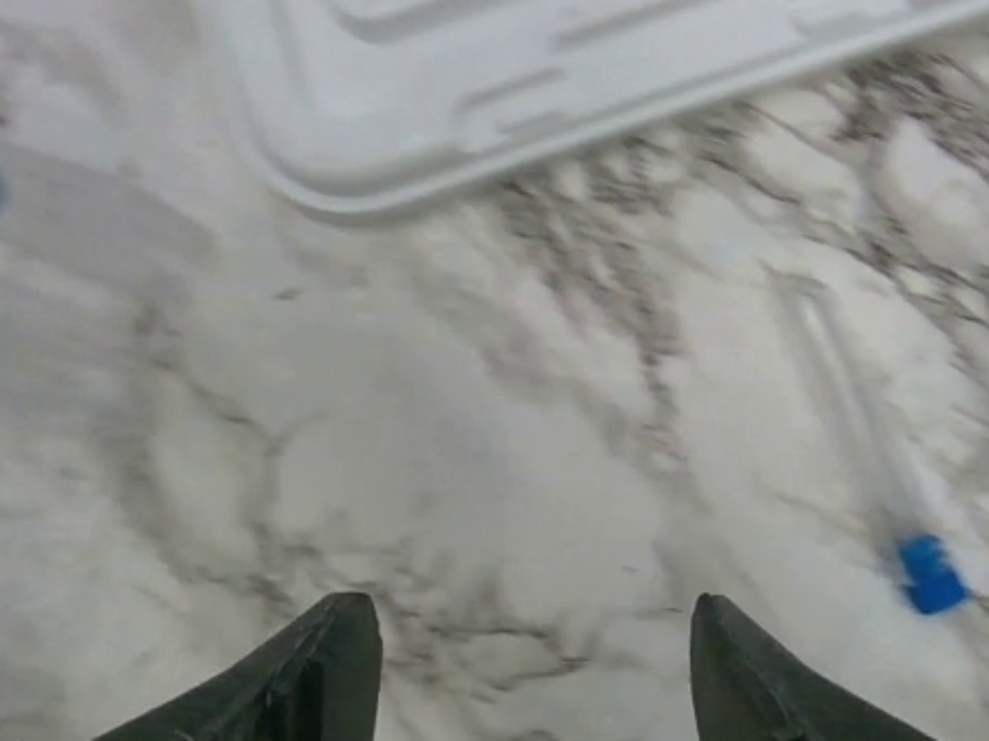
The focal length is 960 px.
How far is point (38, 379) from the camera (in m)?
0.252
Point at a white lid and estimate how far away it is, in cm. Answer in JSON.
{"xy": [425, 69], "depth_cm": 22.8}
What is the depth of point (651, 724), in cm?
23.6
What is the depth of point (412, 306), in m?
0.243
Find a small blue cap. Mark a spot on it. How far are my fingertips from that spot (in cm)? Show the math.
Where the fingertips would meet: at (531, 617), depth ≈ 14.9 cm
Small blue cap: at (934, 587), depth ≈ 22.3 cm
Ahead = object depth − fingertip depth = 22.3 − 14.9 = 7.4 cm
Right of the fingertips ≈ 9.1 cm
Down from the fingertips ≈ 0.3 cm
Total distance = √(ahead² + right² + down²) = √(7.4² + 9.1² + 0.3²) = 11.7 cm
